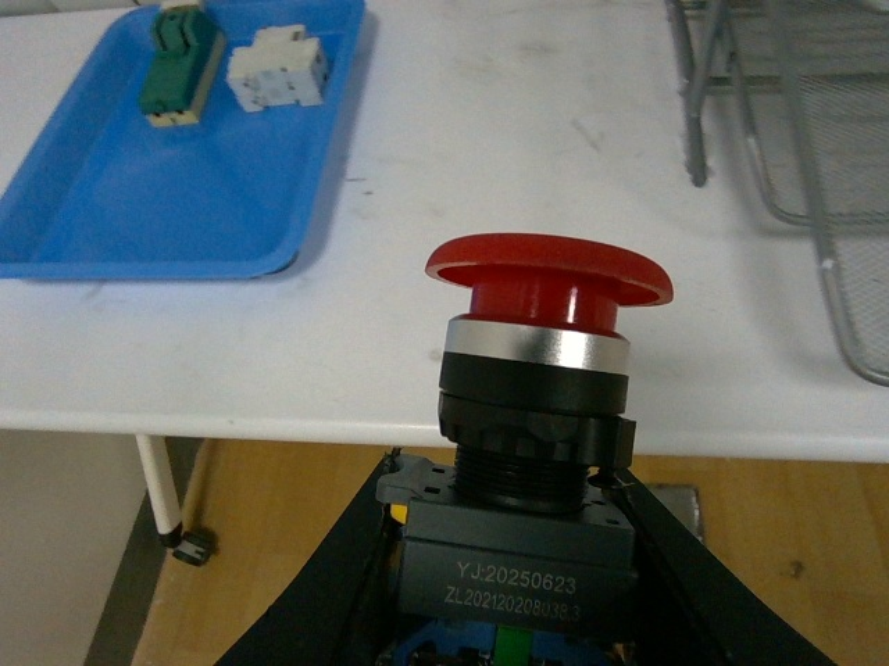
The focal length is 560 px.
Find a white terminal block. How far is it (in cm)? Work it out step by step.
Pixel: (281, 72)
Opposite edges: (229, 72), (325, 63)
Size in pixels = √((325 − 229)² + (72 − 63)²) = 96 px
Physical size ≈ 8.5 cm
Depth = focal length × physical size ÷ size in pixels = 560 × 8.5 ÷ 96 = 49.6 cm
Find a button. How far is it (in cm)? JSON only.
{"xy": [549, 272], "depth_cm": 7.8}
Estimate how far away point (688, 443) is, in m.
0.31
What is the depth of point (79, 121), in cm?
51.6
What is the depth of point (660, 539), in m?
0.07
